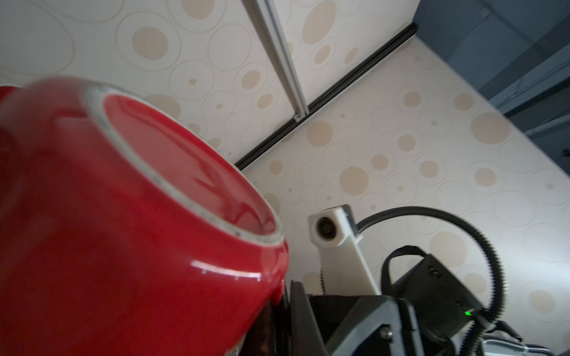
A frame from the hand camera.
From the lens, the spot at pixel (381, 197) is about 29.5 inches away.
Of the two, the spot at pixel (409, 49) and the spot at pixel (82, 34), the farther is the spot at pixel (409, 49).
For the spot at pixel (41, 77) versus the spot at pixel (447, 169), the deeper object is the spot at pixel (447, 169).
Relative to the camera, the spot at pixel (304, 189) sits at a depth of 32.3 inches.
